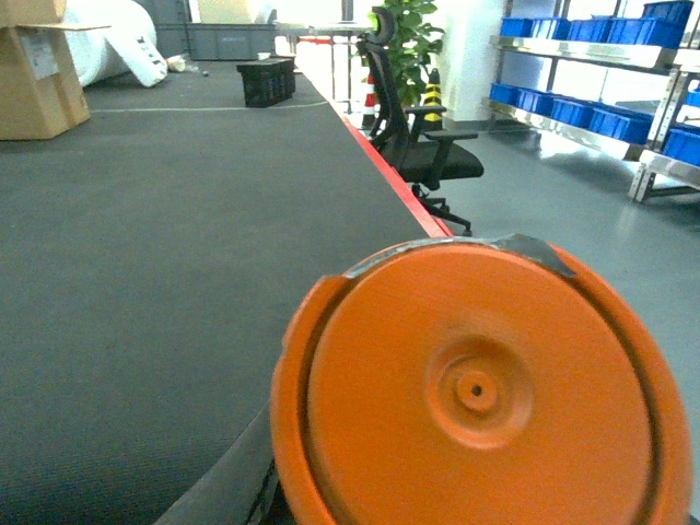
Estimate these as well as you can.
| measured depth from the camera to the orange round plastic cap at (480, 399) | 2.8 in |
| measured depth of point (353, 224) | 27.1 in |
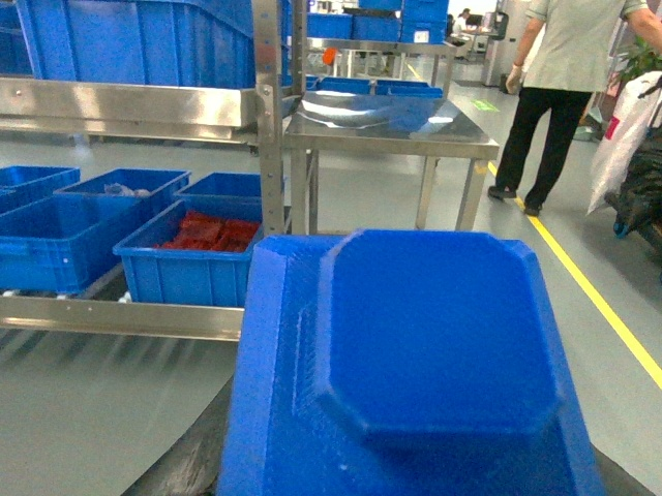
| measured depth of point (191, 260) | 42.1 in |
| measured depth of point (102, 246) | 48.5 in |
